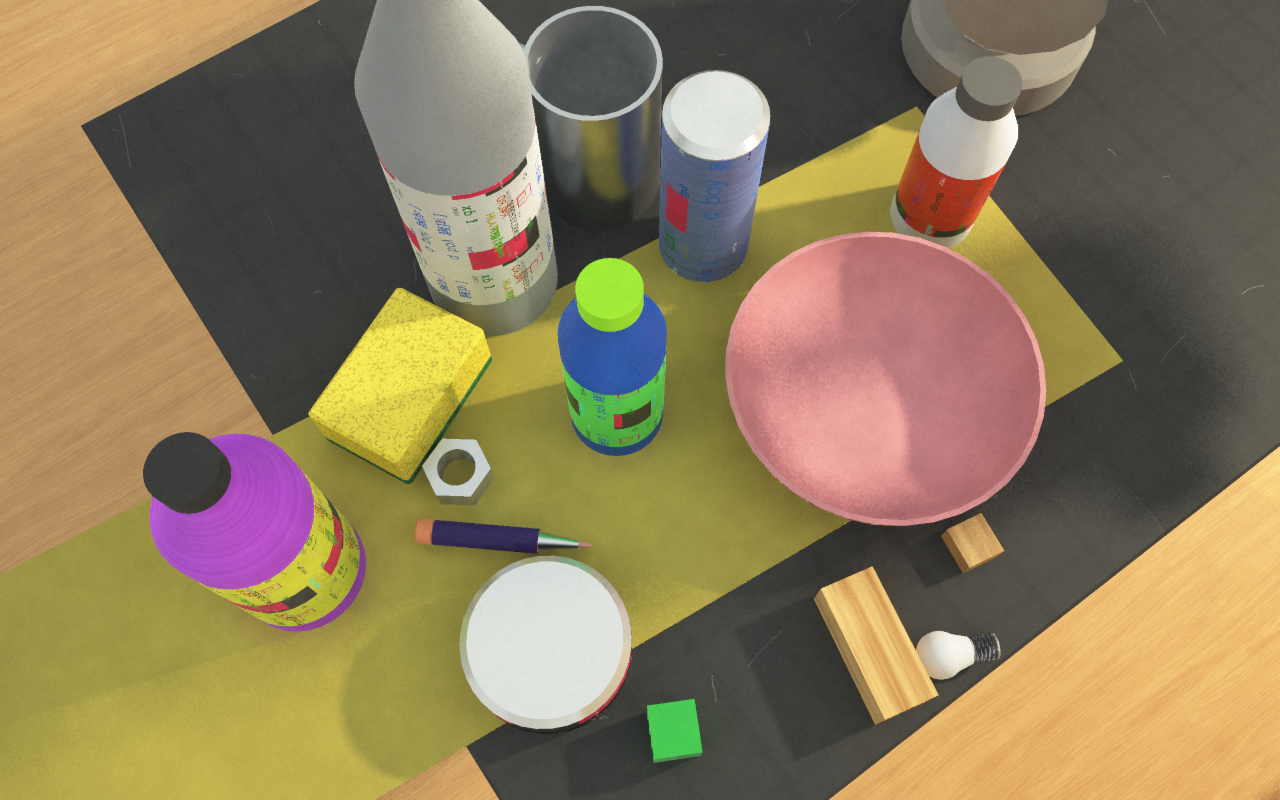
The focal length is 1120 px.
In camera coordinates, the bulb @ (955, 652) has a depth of 55.9 centimeters.
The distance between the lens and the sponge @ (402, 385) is 59.5 centimeters.
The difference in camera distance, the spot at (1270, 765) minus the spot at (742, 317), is 60.9 centimeters.
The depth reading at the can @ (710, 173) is 55.1 centimeters.
